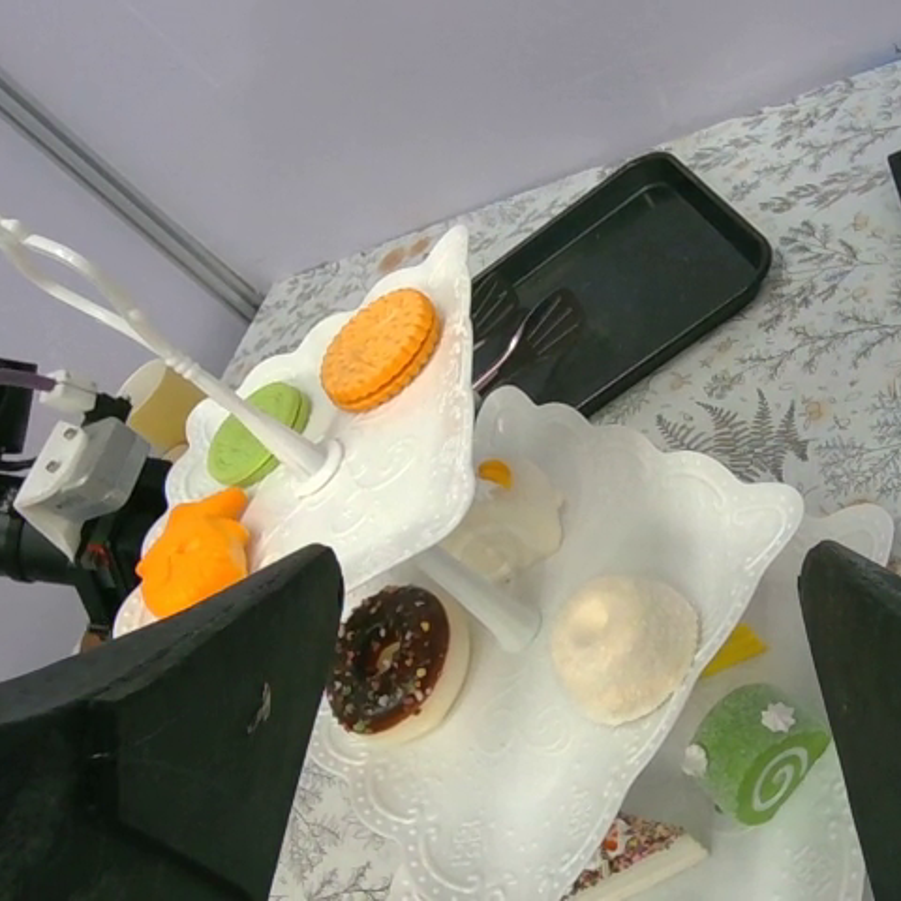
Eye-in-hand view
### Which way, right or left in the camera's view, would the green roll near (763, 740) move if kicked on the side turned toward the orange biscuit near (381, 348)?
right

### If the camera photo were rotated 360 degrees, which side of the green roll would the orange biscuit appear on: right or left?
left

